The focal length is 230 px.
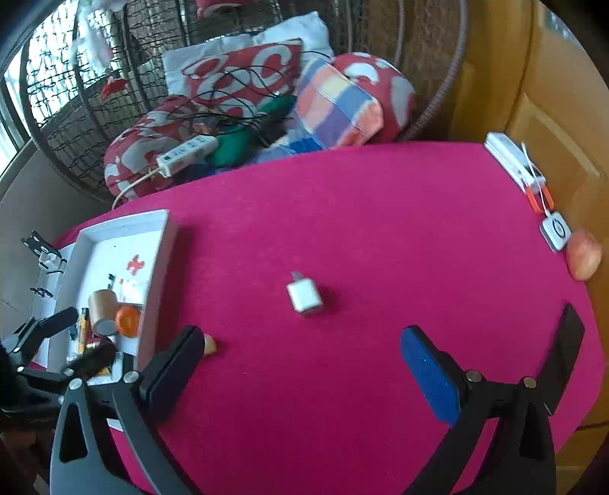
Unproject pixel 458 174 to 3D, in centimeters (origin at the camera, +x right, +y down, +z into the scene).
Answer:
(25.1, -13.1, 29.6)

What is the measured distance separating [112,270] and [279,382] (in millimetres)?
317

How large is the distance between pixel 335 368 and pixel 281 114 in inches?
21.78

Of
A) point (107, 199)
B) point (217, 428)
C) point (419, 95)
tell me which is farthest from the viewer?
point (107, 199)

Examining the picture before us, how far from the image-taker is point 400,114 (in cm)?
30.7

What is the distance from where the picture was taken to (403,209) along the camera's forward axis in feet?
0.906

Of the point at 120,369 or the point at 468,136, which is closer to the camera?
the point at 120,369

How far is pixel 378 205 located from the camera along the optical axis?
284 millimetres

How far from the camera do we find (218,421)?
0.182m

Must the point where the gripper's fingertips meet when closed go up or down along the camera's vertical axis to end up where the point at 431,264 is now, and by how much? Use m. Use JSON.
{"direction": "up", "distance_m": 0.028}

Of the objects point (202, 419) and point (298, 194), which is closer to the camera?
point (202, 419)

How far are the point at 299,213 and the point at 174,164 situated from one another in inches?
10.64

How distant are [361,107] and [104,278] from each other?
50.6cm

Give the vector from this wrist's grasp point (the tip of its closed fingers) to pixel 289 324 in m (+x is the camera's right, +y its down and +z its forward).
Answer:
(-0.013, 0.031, 0.097)

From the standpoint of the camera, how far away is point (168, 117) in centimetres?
44.8

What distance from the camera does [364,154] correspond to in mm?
336

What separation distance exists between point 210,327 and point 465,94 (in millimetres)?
706

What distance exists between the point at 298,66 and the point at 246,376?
2.517ft

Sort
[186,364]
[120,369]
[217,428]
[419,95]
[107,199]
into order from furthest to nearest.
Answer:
[107,199]
[419,95]
[120,369]
[217,428]
[186,364]

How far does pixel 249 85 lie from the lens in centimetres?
54.4

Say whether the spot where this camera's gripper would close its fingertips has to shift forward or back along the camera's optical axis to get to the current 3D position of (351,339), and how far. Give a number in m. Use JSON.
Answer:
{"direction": "forward", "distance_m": 0.081}

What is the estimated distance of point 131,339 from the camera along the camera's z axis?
0.757ft

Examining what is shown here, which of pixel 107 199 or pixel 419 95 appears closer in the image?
pixel 419 95

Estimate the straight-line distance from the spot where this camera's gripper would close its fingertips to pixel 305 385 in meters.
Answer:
0.106

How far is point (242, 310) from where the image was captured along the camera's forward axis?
0.240 m

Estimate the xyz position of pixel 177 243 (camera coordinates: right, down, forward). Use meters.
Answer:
(-0.176, -0.018, 0.300)

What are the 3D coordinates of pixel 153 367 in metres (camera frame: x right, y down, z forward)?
(-0.057, 0.042, 0.069)
